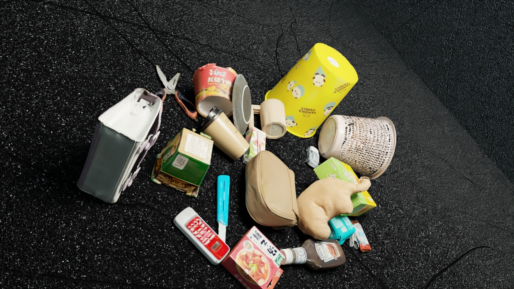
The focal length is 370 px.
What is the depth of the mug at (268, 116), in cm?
117.4
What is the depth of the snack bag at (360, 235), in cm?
109.3
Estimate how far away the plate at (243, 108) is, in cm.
107.3
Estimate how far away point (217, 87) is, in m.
1.003
